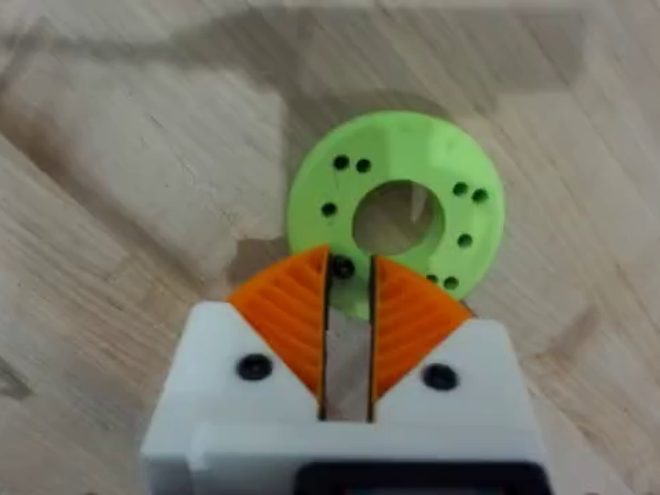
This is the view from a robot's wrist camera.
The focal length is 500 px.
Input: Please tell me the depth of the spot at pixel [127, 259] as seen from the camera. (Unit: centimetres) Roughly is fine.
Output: 22 centimetres.
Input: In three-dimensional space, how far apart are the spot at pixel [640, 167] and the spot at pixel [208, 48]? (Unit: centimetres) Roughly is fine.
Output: roughly 19 centimetres
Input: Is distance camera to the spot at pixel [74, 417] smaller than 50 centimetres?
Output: Yes.
